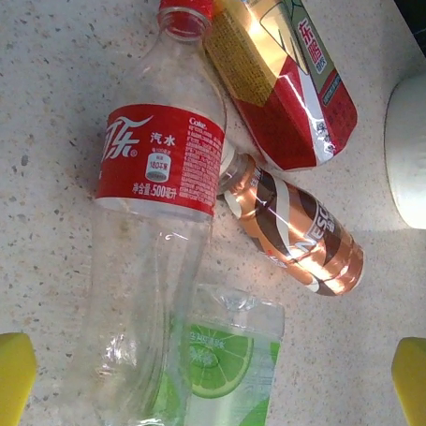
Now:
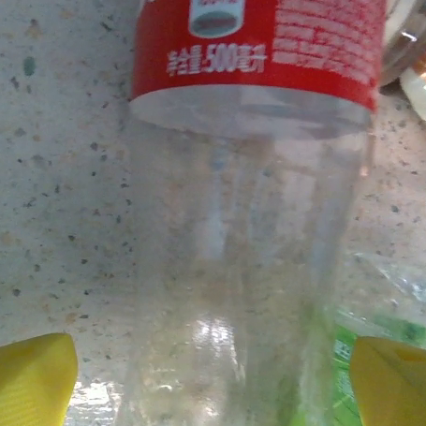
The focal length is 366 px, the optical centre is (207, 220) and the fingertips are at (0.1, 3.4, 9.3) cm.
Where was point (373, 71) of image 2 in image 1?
[213, 200]
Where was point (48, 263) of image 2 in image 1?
[18, 283]
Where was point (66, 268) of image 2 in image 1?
[29, 287]
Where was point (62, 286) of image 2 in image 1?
[25, 299]
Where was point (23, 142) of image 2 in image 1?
[14, 205]
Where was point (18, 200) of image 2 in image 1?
[5, 241]
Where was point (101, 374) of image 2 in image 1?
[42, 360]
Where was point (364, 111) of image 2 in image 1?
[209, 216]
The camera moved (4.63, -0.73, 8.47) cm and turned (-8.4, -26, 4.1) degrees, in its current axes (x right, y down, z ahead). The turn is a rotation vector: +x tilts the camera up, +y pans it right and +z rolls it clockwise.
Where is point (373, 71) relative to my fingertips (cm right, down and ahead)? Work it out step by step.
Same point in image 1: (213, 200)
Lens distortion: small
Without the rotation = (213, 200) rotated by (8.4, 26, -4.1) degrees = (391, 131)
Shift in y = 131 - 71 = 60 px
Pixels from centre = 131 - 220 = -89 px
Depth = (focal length * move down - pixels from centre * move ahead) / shift = (366 * (-0.73) - (-89) * 8.47) / 60 = (-267.18 - (-753.83)) / 60 = 486.65 / 60 = 8.1 cm
Right of the camera = (x - centre x) * depth / focal length = (373 - 207) * 8.1 / 366 = 3.7 cm
Down from the camera = (y - centre y) * depth / focal length = (71 - 220) * 8.1 / 366 = -3.3 cm
Offset = (right, down, depth) - fingertips = (3.7, -3.3, 8.1) - (0.1, 3.4, 9.3) = (3.6, -6.7, -1.2) cm
Between the fingers? no
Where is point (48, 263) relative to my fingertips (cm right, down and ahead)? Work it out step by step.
Same point in image 1: (18, 283)
Lens distortion: small
Without the rotation = (18, 283) rotated by (8.4, 26, -4.1) degrees = (202, 230)
Shift in x = 202 - 48 = 154 px
Pixels from centre = 202 - 207 = -5 px
Depth = (focal length * move right - pixels from centre * move ahead) / shift = (366 * 4.63 - (-5) * 8.47) / 154 = (1694.58 - (-42.35)) / 154 = 1736.93 / 154 = 11.3 cm
Right of the camera = (x - centre x) * depth / focal length = (48 - 207) * 11.3 / 366 = -4.9 cm
Down from the camera = (y - centre y) * depth / focal length = (263 - 220) * 11.3 / 366 = 1.3 cm
Offset = (right, down, depth) - fingertips = (-4.9, 1.3, 11.3) - (0.1, 3.4, 9.3) = (-5.0, -2.1, 2.0) cm
Between the fingers? no
